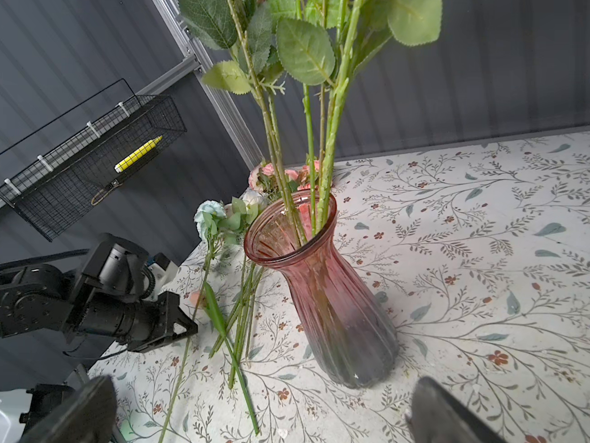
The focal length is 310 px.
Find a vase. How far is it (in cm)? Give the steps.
Pixel: (346, 323)
Opposite edges: (278, 201), (364, 386)
Size in pixels = √((364 − 278)² + (386 − 201)²) = 204 px
Actual size ≈ 21.9 cm
Distance = focal length × actual size / size in pixels = 310 × 21.9 / 204 = 33.3 cm
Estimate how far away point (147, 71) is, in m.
0.813
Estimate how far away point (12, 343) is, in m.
0.649
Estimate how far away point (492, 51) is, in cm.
50.5
